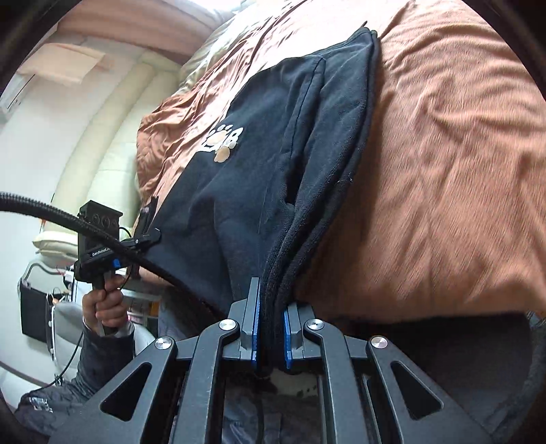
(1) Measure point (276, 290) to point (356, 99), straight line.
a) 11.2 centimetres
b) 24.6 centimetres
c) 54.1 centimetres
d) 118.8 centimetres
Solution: a
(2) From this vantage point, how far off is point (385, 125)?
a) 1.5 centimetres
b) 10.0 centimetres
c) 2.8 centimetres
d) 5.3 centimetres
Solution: b
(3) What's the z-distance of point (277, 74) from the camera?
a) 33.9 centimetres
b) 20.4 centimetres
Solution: b
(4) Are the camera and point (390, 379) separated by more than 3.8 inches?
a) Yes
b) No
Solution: b
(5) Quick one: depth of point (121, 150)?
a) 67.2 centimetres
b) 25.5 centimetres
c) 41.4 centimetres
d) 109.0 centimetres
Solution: d
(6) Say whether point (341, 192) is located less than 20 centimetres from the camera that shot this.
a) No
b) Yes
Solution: b
